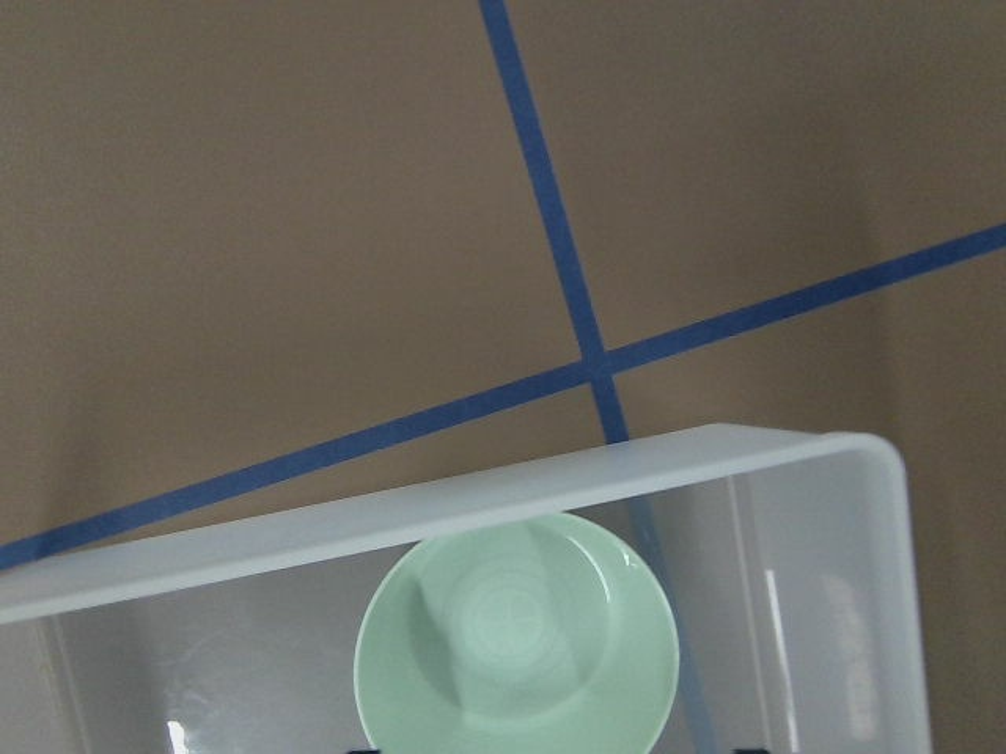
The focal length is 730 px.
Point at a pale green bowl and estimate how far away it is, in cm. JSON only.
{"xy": [514, 636], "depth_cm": 31.2}
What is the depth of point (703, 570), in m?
0.317
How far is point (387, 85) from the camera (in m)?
0.291
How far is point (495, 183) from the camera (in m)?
0.298
